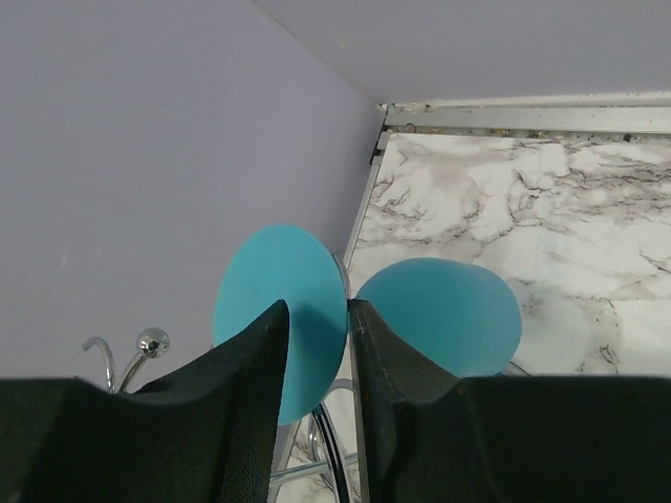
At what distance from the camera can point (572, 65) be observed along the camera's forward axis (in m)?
0.309

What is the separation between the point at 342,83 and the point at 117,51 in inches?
9.11

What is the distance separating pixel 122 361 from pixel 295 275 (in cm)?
26.1

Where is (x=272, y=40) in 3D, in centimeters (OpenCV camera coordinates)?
(-6.2, -20.1, 37.8)

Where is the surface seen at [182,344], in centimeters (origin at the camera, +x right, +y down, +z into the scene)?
(-14.4, 8.0, 37.7)

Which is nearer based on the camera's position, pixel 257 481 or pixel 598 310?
pixel 257 481

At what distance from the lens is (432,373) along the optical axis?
0.264ft

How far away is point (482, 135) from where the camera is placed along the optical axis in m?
0.386

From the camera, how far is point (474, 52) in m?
0.333

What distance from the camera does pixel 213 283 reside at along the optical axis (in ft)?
1.269

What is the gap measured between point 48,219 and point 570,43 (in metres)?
0.386

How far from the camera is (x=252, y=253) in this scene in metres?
0.170

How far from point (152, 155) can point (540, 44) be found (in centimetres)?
30.6

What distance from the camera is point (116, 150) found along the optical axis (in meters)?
0.304

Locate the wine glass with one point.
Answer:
[282, 287]

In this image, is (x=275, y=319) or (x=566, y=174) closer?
(x=275, y=319)

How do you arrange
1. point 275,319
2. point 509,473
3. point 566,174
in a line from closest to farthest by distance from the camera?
point 509,473
point 275,319
point 566,174

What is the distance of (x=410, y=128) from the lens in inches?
17.62
